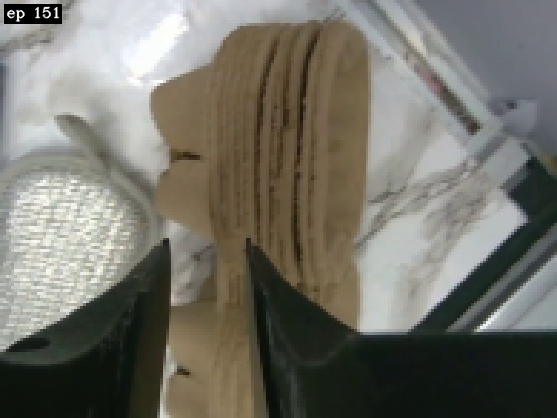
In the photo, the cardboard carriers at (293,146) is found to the right of the gripper.
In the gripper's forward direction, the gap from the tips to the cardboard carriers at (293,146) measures 3 centimetres.
